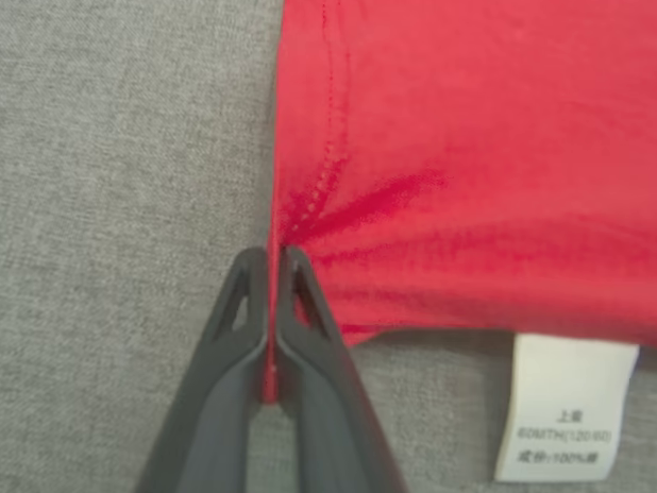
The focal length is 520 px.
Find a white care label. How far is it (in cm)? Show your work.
Position in the image: (563, 405)
Edges: (556, 483), (577, 339)
Span in the image = √((577 - 556)² + (483 - 339)²) = 146 px
True span ≈ 3.1 cm
Depth = focal length × true span / span in the image = 520 × 3.1 / 146 = 11.0 cm
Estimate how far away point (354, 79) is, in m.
0.148
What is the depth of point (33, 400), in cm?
10.4
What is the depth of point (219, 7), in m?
0.160
